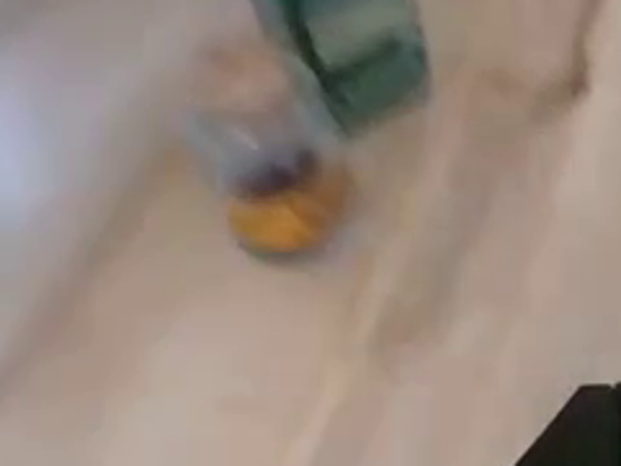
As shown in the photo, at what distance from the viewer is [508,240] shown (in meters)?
0.251

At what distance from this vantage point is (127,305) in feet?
0.903

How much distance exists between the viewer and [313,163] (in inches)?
10.33

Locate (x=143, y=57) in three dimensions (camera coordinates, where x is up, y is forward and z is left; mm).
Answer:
(69, 363, 63)

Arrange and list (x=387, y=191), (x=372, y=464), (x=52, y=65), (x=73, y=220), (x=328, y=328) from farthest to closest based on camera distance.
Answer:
1. (x=52, y=65)
2. (x=73, y=220)
3. (x=387, y=191)
4. (x=328, y=328)
5. (x=372, y=464)

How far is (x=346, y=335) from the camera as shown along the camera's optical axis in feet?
0.800

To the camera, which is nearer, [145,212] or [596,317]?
[596,317]

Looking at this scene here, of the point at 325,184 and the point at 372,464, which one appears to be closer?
the point at 372,464

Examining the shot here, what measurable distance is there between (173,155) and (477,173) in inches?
4.34

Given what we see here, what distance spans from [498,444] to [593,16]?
0.184 m

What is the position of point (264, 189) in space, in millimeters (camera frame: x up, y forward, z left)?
(12, 248, 12)

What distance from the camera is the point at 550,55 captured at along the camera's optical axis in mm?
303

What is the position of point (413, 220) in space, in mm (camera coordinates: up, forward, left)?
(4, 267, -33)

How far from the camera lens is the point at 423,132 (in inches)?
11.50

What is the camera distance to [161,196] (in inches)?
11.99

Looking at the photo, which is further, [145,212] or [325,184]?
[145,212]

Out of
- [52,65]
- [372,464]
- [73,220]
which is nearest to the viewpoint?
[372,464]

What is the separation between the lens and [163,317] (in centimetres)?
26.7

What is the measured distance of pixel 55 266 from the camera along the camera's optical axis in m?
0.294

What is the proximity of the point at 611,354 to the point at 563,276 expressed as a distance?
0.100 ft

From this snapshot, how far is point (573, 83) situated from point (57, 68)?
8.10 inches

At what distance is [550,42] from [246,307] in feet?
0.494
